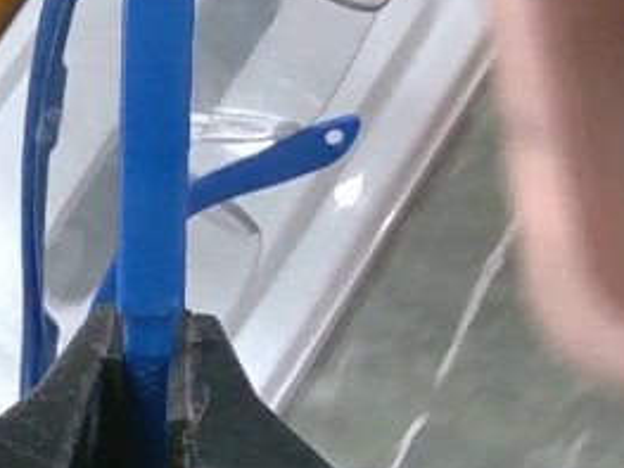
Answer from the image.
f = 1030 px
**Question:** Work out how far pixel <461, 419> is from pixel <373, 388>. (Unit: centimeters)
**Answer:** My estimate is 3 centimeters.

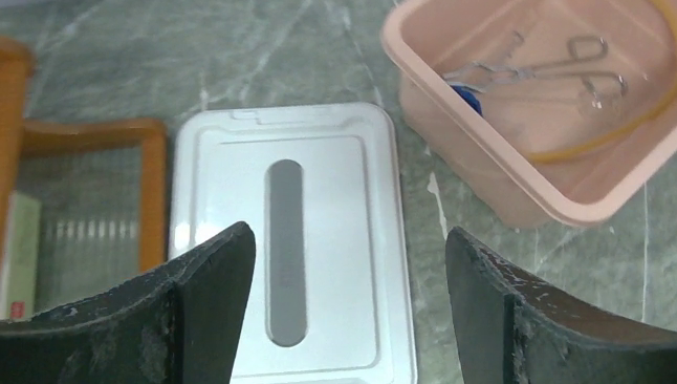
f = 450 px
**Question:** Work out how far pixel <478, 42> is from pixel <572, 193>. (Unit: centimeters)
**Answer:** My estimate is 18 centimeters.

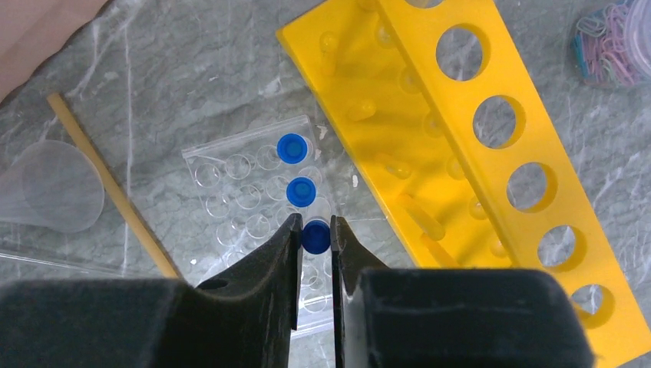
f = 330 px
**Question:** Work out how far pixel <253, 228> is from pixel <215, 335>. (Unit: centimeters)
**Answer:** My estimate is 19 centimeters.

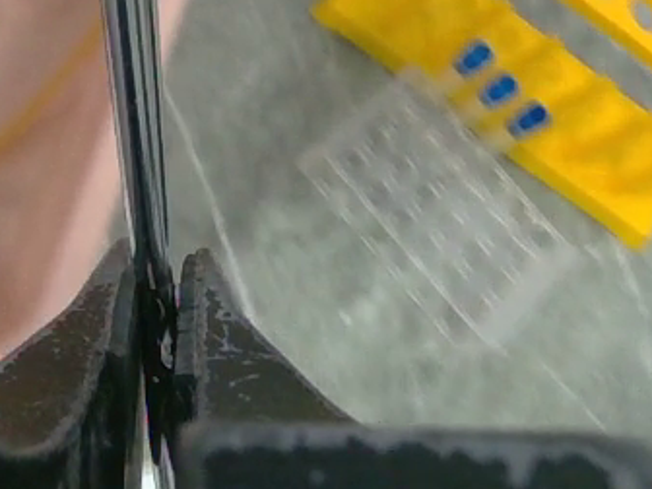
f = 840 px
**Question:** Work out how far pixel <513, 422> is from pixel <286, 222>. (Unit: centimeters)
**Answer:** My estimate is 16 centimeters.

